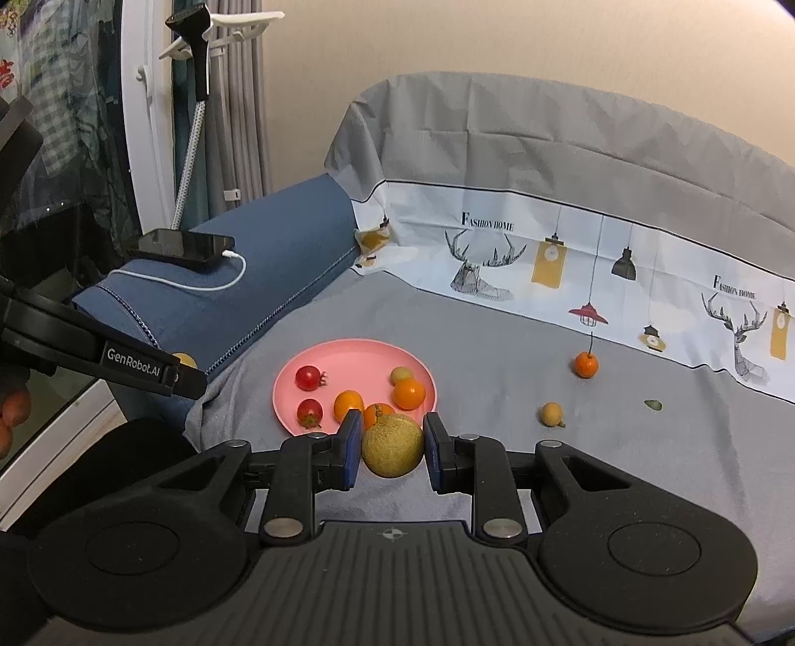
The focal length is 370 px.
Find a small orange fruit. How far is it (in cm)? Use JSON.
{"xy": [407, 393], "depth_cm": 43.6}
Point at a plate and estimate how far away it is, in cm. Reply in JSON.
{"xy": [354, 364], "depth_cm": 50.3}
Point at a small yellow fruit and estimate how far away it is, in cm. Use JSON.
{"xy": [393, 445], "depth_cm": 12.2}
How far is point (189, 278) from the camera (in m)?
0.408
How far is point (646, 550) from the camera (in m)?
0.043
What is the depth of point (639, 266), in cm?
65.2
